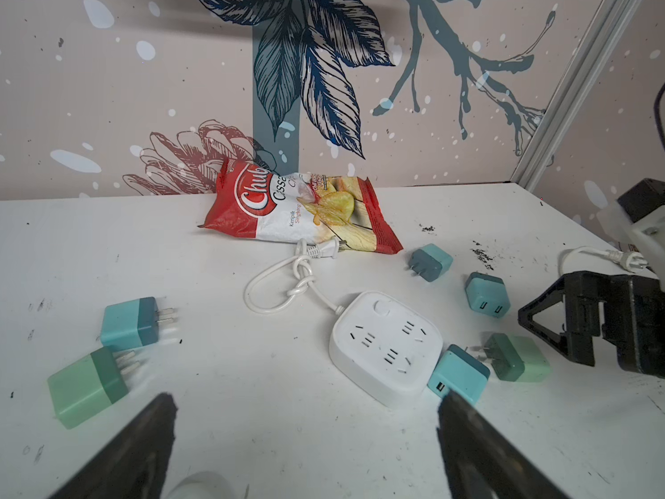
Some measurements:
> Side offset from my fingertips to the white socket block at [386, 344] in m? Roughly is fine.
0.08 m to the right
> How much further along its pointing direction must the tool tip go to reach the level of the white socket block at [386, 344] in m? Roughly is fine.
About 0.16 m
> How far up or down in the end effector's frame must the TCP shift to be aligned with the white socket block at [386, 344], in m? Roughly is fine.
0.14 m down
